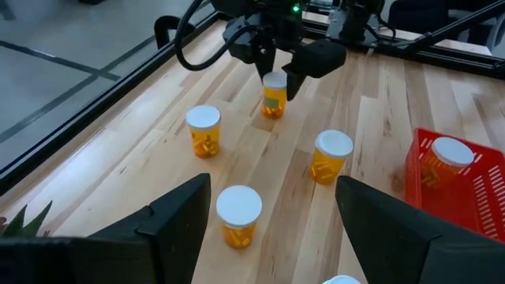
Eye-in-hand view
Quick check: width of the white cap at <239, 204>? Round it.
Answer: roughly 4 centimeters
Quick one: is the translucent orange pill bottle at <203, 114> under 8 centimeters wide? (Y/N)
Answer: Y
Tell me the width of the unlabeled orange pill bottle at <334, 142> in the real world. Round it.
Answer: roughly 4 centimeters
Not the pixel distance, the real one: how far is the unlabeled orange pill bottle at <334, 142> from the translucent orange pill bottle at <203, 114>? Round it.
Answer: roughly 17 centimeters
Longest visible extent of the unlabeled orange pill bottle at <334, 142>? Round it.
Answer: roughly 7 centimeters
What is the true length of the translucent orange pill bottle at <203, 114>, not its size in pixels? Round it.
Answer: roughly 7 centimeters
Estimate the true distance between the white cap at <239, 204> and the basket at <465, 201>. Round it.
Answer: roughly 32 centimeters
